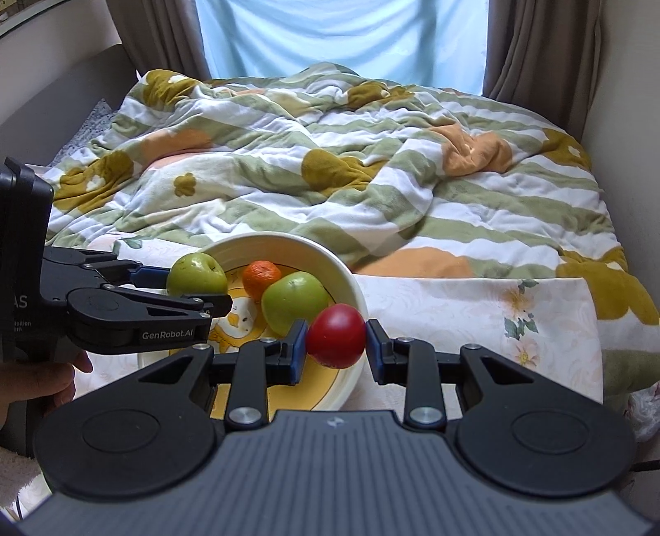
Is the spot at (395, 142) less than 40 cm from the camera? no
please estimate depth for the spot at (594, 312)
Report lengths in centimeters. 21.2
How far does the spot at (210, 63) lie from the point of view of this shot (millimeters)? 1197
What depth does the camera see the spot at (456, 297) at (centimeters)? 27.0
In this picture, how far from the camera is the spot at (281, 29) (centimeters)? 108.6
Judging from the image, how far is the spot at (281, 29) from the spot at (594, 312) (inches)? 57.1
